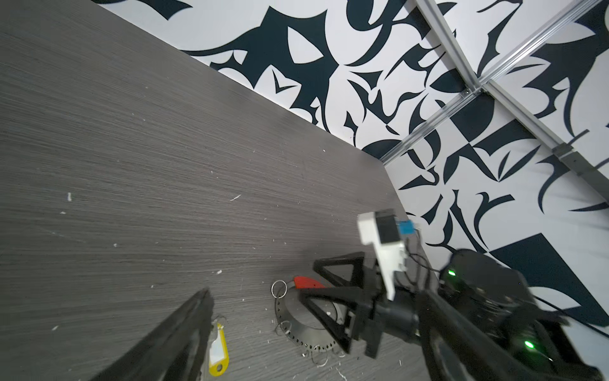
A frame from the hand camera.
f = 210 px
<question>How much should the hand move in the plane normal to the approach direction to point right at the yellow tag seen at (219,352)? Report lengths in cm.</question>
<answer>Left 10.3 centimetres and down 17.9 centimetres</answer>
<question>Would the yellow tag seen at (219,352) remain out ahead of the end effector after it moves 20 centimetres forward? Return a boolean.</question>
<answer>False</answer>
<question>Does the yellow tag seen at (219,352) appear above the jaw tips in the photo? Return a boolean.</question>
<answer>False</answer>
